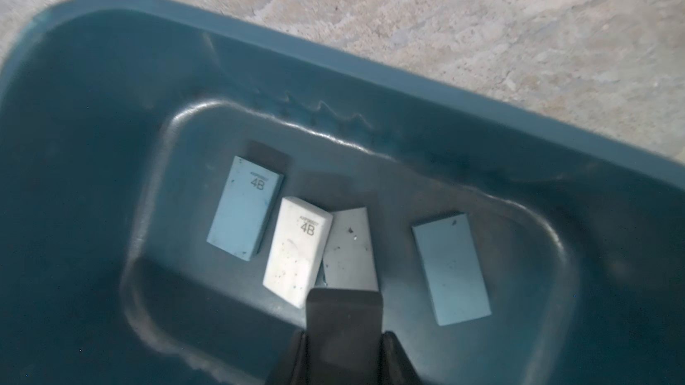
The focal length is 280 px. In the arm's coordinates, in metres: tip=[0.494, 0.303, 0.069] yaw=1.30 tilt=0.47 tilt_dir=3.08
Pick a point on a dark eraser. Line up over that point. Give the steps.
Dark eraser: pixel (343, 310)
Going straight down, the gripper lands at: (348, 347)
Error right in the image ≈ -0.001 m
Error up in the image ≈ 0.014 m
Image right, in the arm's axes = (cos(yaw), sin(yaw)) = (cos(1.30), sin(1.30)) = (0.267, 0.964)
Image up, in the arm's axes = (-sin(yaw), cos(yaw)) = (-0.964, 0.267)
Move = error right × image right + error up × image up = -0.001 × (0.267, 0.964) + 0.014 × (-0.964, 0.267) = (-0.014, 0.003) m
Goal = tip + move = (0.494, 0.303) + (-0.014, 0.003) = (0.480, 0.306) m
Distance to move = √((-0.014)² + 0.003²) = 0.014 m
Lined up to begin with (within 0.02 m)? 0.014 < 0.02, so yes
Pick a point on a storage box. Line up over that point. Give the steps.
Storage box: pixel (74, 133)
Going straight down, the gripper lands at: (348, 347)
Error right in the image ≈ -0.113 m
Error up in the image ≈ 0.070 m
Image right, in the arm's axes = (cos(yaw), sin(yaw)) = (cos(1.30), sin(1.30)) = (0.267, 0.964)
Image up, in the arm's axes = (-sin(yaw), cos(yaw)) = (-0.964, 0.267)
Move = error right × image right + error up × image up = -0.113 × (0.267, 0.964) + 0.070 × (-0.964, 0.267) = (-0.098, -0.090) m
Goal = tip + move = (0.494, 0.303) + (-0.098, -0.090) = (0.396, 0.213) m
Distance to move = √((-0.098)² + (-0.090)²) = 0.133 m
Lined up to begin with (within 0.02 m)? 0.133 ≥ 0.02, so no
